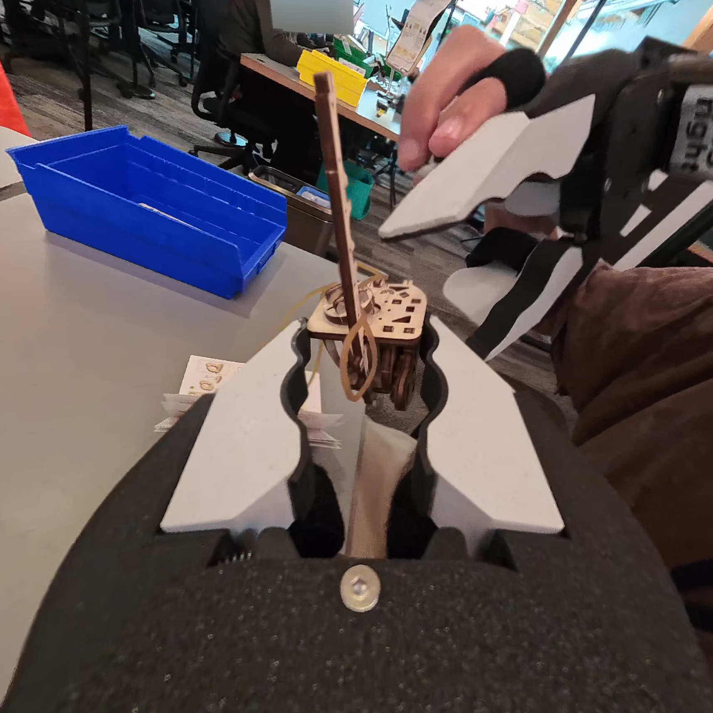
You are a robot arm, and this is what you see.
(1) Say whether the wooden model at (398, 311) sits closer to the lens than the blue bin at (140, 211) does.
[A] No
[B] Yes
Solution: [B]
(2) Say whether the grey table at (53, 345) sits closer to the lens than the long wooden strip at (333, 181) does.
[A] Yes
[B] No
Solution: [B]
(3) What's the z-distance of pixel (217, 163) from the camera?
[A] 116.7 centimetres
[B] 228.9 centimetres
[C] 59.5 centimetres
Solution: [B]
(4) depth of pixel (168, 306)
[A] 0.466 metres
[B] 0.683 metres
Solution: [A]
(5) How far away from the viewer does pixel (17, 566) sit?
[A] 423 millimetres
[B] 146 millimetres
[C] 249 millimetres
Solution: [C]
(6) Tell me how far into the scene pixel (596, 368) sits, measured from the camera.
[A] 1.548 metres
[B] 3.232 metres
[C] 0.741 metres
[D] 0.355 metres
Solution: [D]
